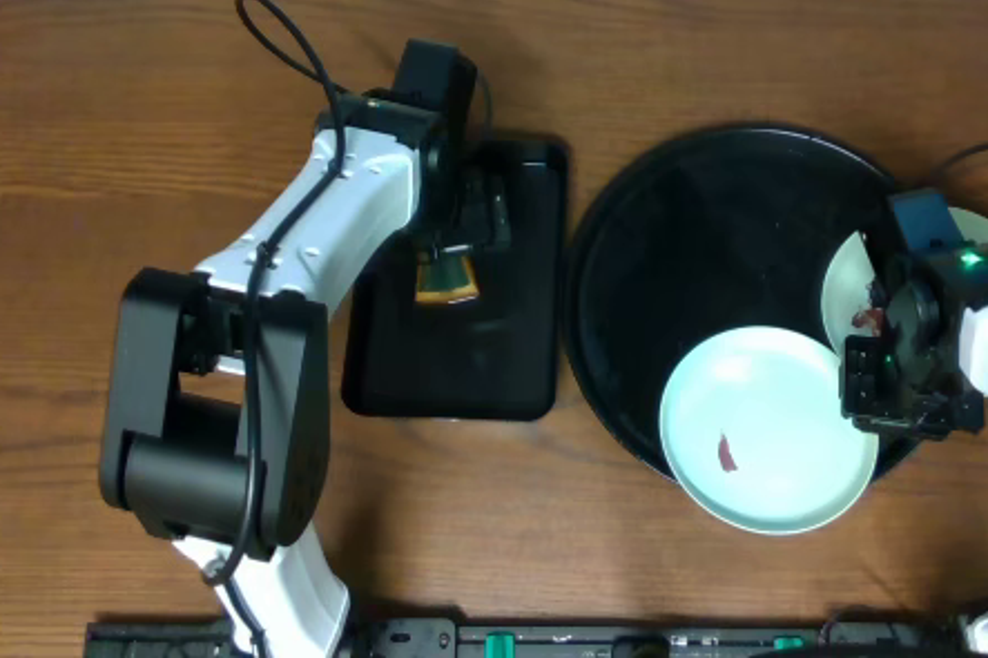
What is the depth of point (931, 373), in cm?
68.0
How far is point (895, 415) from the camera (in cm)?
74.9
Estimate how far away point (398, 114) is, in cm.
66.0
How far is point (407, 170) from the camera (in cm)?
62.4
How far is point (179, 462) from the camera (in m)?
0.481
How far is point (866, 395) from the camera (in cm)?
75.6
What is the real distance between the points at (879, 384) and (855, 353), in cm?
3.0
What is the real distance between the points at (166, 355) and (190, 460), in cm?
5.1
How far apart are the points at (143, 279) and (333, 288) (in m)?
0.100
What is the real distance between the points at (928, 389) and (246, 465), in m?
0.463
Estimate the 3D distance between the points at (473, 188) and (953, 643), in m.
0.489
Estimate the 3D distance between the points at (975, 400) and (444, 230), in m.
0.426
